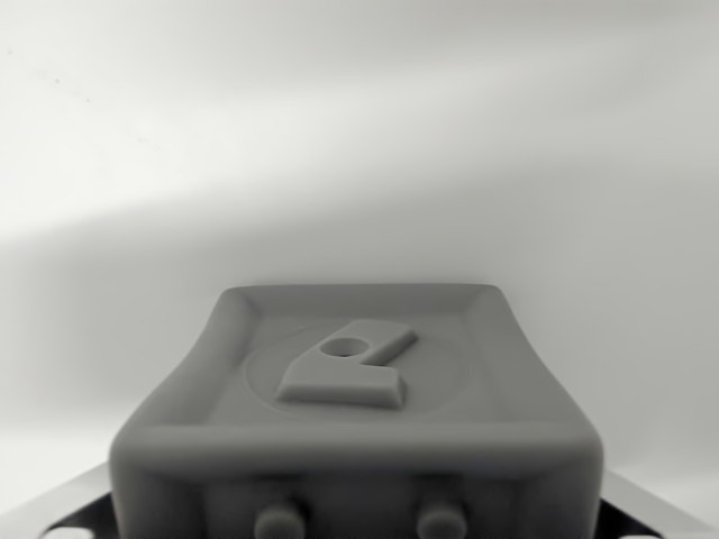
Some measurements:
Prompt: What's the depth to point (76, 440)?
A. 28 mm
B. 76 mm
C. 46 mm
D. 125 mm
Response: D

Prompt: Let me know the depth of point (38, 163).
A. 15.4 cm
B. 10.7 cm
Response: B

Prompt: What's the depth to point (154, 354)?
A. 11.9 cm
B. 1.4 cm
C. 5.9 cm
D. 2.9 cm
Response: A

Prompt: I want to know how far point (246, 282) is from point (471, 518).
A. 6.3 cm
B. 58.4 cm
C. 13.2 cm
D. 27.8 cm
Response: A

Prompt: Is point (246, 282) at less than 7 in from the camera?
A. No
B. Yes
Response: B

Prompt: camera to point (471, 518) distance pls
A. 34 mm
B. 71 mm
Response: B

